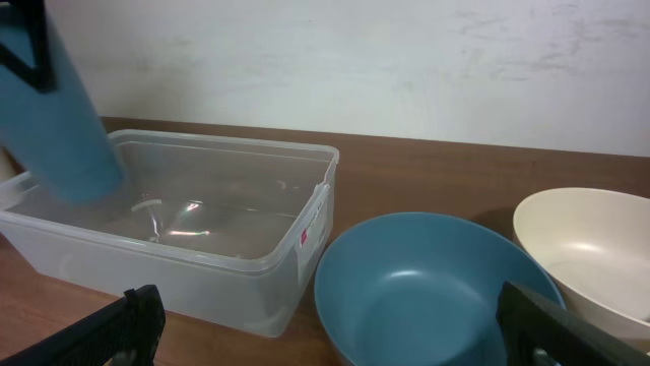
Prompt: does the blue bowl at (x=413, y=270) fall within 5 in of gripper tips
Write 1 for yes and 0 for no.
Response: 0

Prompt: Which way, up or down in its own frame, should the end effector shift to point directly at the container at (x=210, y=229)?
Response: down

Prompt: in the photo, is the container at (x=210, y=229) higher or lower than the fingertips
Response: higher

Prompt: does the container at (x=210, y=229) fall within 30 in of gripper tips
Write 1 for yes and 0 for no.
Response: 1

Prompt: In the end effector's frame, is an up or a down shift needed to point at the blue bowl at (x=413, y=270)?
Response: down

